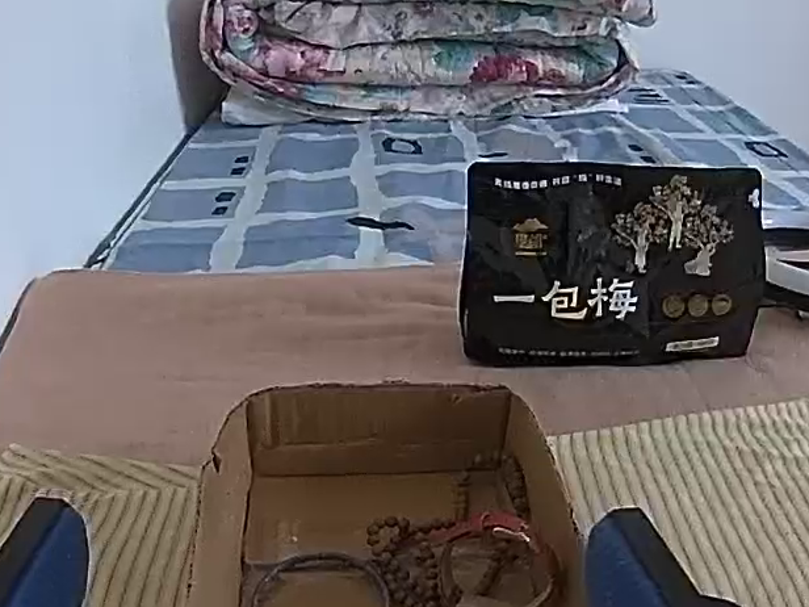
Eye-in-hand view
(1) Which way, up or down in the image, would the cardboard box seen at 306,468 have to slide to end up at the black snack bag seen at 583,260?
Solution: up
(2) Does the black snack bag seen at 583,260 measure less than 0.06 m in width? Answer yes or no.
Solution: no
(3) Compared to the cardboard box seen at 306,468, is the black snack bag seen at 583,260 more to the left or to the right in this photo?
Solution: right
